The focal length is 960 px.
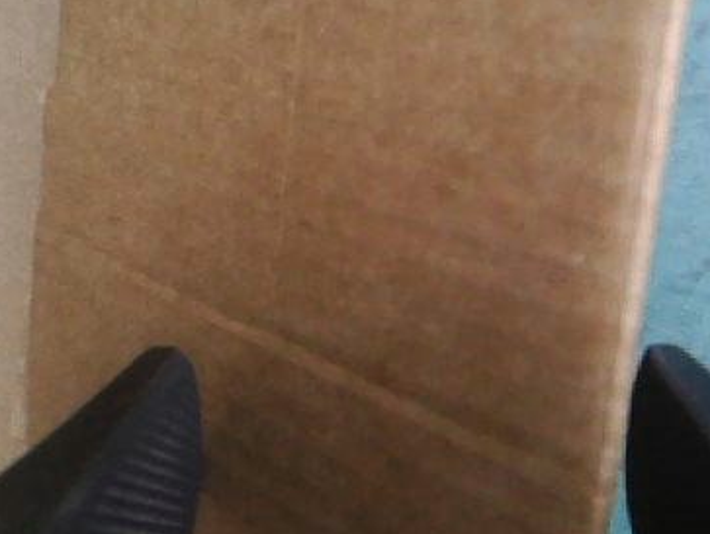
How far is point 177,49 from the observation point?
137 mm

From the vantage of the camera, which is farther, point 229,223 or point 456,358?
point 229,223

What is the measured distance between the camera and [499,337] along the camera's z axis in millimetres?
96

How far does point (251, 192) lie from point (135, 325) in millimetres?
39

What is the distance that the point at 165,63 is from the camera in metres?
0.140

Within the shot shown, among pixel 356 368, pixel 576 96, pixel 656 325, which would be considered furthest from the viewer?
pixel 656 325

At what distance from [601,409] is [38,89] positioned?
144 mm

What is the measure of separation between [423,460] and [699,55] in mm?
119

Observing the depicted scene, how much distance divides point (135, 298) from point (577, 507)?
0.084m

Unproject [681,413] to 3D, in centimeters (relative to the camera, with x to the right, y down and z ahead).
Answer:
(3.4, 1.5, 10.2)

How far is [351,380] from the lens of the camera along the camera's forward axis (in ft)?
0.372

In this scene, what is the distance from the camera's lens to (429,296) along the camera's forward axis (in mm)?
103

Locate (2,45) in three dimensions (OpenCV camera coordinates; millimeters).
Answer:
(-70, -44, 193)

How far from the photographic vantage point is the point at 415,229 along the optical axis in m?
0.103

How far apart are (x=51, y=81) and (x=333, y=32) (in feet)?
0.338

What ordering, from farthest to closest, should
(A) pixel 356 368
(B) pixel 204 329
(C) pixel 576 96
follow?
(B) pixel 204 329
(A) pixel 356 368
(C) pixel 576 96

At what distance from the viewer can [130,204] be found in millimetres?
153

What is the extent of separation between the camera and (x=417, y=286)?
10.4 cm

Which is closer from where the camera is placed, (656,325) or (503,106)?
(503,106)

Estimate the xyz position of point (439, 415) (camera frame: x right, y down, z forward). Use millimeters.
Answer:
(9, 16, 104)

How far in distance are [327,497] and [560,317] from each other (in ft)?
0.141

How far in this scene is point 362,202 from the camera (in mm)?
109

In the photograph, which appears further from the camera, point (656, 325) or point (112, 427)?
point (656, 325)
